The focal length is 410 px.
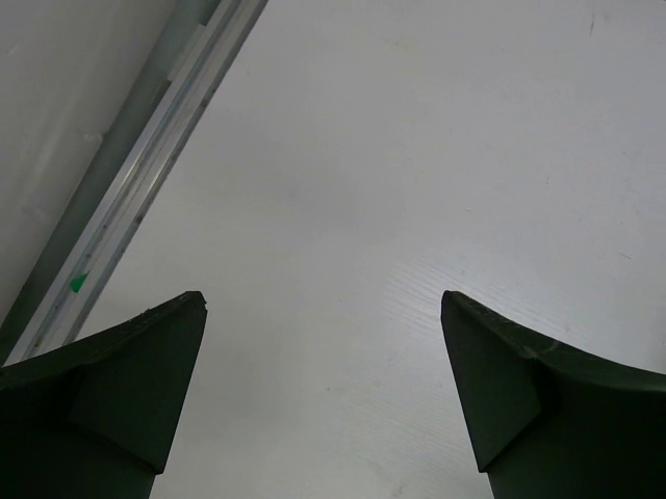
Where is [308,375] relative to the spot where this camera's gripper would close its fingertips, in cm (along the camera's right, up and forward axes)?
(-1.6, -8.1, 17.9)

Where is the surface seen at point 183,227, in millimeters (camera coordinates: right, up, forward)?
(-128, 24, 341)

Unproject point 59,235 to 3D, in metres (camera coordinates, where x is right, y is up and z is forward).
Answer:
(-0.268, 0.019, 0.391)

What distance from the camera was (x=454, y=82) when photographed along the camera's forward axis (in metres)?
0.380

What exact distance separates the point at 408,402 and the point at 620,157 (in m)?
0.303

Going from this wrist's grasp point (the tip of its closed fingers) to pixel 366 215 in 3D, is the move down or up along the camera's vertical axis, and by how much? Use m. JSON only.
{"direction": "up", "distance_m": 0.050}

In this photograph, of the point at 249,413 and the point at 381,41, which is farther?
the point at 381,41

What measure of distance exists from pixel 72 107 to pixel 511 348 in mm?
398

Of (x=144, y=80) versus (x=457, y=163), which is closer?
(x=457, y=163)

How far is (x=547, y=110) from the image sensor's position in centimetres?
38.2

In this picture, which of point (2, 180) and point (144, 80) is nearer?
point (2, 180)

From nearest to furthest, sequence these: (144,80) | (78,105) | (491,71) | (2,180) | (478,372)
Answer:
(478,372) < (2,180) < (78,105) < (491,71) < (144,80)

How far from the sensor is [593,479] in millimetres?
67

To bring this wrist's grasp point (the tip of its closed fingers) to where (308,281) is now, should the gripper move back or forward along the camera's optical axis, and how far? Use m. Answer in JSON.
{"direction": "forward", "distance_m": 0.191}

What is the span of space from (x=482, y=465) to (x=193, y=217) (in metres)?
0.296

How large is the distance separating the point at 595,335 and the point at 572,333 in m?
0.021

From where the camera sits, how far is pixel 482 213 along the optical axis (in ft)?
1.185

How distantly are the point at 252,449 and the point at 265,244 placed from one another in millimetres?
163

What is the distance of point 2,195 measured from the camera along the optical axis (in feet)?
1.045

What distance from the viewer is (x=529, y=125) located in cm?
37.9

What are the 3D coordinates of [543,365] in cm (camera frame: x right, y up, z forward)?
(4.1, -2.2, 7.9)

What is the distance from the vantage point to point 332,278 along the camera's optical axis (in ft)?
1.123

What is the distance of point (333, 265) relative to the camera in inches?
13.55

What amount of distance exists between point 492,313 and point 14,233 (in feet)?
1.301

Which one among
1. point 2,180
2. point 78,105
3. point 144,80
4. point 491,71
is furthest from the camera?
point 144,80

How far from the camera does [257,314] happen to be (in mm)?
333

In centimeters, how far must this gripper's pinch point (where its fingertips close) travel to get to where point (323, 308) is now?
19.0
